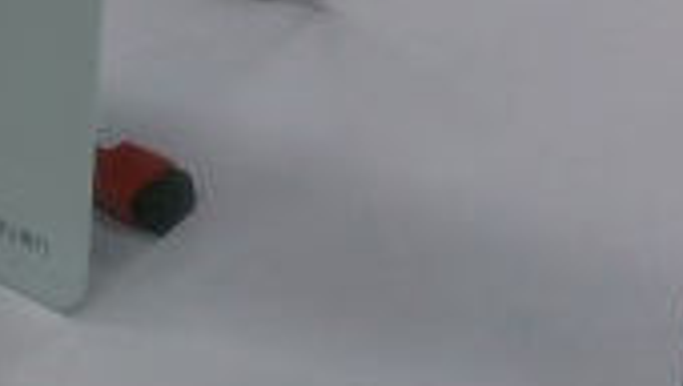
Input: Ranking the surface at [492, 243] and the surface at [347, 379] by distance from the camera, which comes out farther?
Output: It would be the surface at [492, 243].
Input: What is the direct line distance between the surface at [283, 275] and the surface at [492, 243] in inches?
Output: The distance is about 2.0 in.
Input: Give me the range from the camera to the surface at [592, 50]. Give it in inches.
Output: Depth: 10.7 in.
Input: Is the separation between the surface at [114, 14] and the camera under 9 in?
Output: no
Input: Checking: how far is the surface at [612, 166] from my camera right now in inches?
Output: Around 9.1 in.
